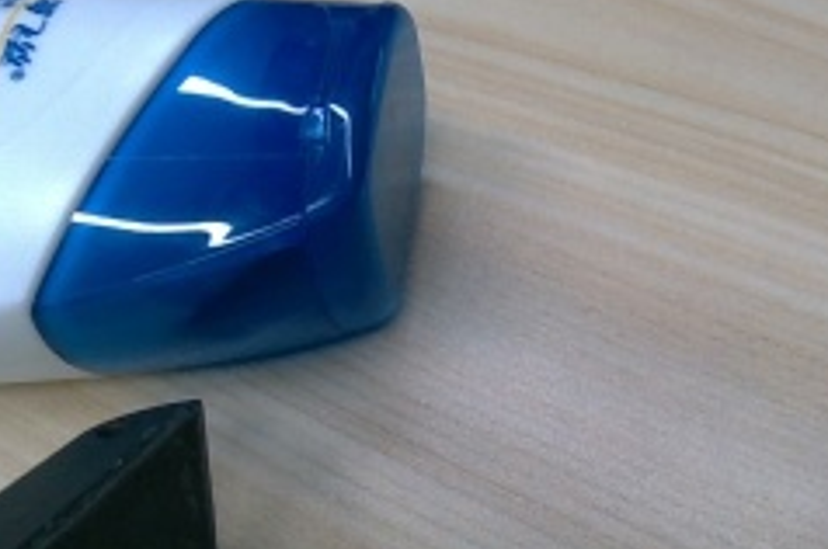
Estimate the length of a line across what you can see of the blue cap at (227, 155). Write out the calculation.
Physical span ~ 4.3 cm
Edge pixels: (227, 12), (227, 359)
Span in the image = 359 - 12 = 347 px
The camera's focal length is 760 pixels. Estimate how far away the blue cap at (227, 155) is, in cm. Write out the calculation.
Distance = focal length * physical span / span in the image = 760 * 4.3 / 347 = 9.4 cm
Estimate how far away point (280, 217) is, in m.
0.086
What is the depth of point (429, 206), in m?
0.123
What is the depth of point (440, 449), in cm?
10.4
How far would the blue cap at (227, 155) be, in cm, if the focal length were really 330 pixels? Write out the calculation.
Distance = focal length * physical span / span in the image = 330 * 4.3 / 347 = 4.1 cm
